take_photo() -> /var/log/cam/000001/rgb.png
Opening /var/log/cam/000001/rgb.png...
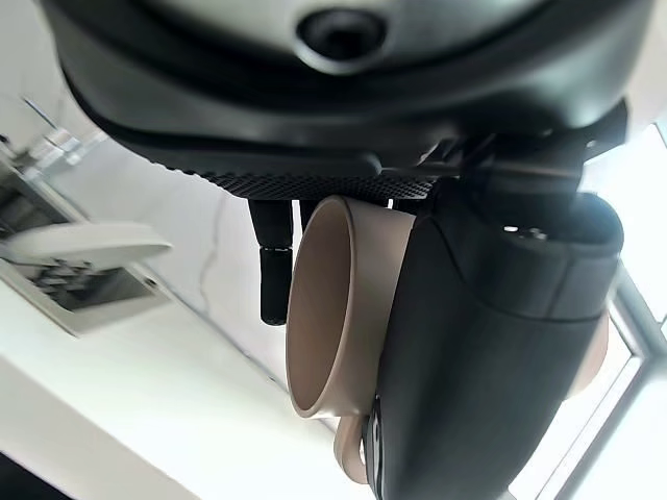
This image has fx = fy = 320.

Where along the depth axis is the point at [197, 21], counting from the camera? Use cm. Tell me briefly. Measured from the camera, the point at [197, 21] is 4.1cm away.
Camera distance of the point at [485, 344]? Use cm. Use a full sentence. From the viewpoint of this photo, the point at [485, 344] is 6.0cm away.
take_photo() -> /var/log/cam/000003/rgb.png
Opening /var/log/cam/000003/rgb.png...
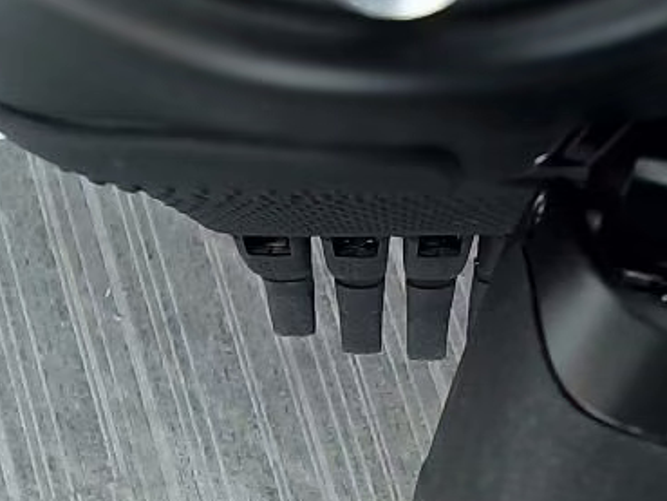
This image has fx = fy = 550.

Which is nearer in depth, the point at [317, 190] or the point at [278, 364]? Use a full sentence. Looking at the point at [317, 190] and the point at [278, 364], what sits nearer the lens is the point at [317, 190].
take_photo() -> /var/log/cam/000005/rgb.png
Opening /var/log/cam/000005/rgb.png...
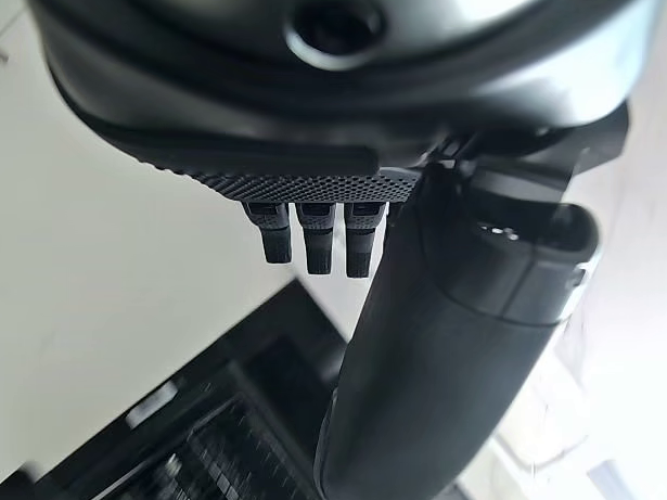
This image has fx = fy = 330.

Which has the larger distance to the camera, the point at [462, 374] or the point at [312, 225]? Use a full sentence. Ranking the point at [462, 374] and the point at [312, 225] by depth, the farther comes out as the point at [312, 225].
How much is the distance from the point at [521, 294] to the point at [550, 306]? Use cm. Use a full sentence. The real-world distance between the point at [521, 294] and the point at [550, 306] is approximately 0.6cm.
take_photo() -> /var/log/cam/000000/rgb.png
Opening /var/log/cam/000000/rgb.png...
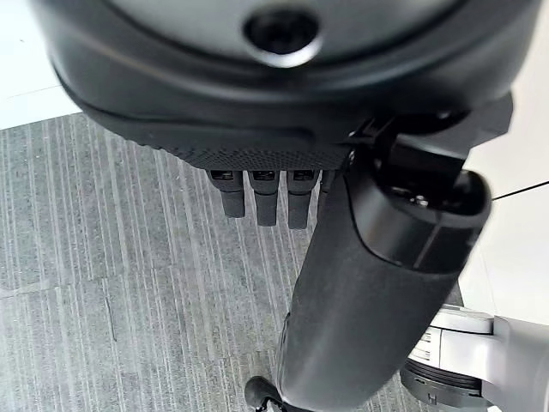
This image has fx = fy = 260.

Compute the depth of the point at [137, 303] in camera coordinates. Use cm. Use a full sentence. The range from the camera to the point at [137, 303] is 58.5cm.
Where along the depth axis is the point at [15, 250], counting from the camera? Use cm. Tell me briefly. From the lens, the point at [15, 250] is about 60.4cm away.
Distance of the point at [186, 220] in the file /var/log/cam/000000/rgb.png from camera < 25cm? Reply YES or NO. NO.
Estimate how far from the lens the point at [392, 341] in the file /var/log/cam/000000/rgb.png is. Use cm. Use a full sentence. Looking through the camera, the point at [392, 341] in the file /var/log/cam/000000/rgb.png is about 6.8cm away.
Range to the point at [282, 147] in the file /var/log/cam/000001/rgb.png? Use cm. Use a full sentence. The point at [282, 147] in the file /var/log/cam/000001/rgb.png appears at a camera distance of 5.6cm.
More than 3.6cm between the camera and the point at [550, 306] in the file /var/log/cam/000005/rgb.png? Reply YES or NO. YES.
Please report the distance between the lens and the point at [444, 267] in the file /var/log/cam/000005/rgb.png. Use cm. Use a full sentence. The picture puts the point at [444, 267] in the file /var/log/cam/000005/rgb.png at a depth of 6.2cm.
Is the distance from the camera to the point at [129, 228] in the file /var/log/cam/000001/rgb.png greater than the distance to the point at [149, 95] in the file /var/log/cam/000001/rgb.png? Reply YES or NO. YES.
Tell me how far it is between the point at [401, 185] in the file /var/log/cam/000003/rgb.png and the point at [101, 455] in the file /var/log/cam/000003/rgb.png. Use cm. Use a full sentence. The Euclidean distance from the point at [401, 185] in the file /var/log/cam/000003/rgb.png to the point at [101, 455] in the file /var/log/cam/000003/rgb.png measures 61.2cm.
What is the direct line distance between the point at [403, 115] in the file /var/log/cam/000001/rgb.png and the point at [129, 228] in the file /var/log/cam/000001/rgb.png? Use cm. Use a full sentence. distance from the point at [403, 115] in the file /var/log/cam/000001/rgb.png to the point at [129, 228] in the file /var/log/cam/000001/rgb.png is roughly 43.0cm
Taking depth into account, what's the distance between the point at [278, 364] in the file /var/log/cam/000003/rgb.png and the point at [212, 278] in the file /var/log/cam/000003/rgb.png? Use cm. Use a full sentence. In the real scene, the point at [278, 364] in the file /var/log/cam/000003/rgb.png and the point at [212, 278] in the file /var/log/cam/000003/rgb.png are separated by 11.8cm, point to point.
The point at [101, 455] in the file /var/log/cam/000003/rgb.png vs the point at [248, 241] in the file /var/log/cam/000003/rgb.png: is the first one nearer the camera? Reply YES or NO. NO.
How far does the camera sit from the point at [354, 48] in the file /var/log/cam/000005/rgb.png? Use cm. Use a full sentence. Relative to the camera, the point at [354, 48] in the file /var/log/cam/000005/rgb.png sits at a depth of 4.5cm.
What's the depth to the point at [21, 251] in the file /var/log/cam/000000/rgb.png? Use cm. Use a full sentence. The depth of the point at [21, 251] in the file /var/log/cam/000000/rgb.png is 60.2cm.
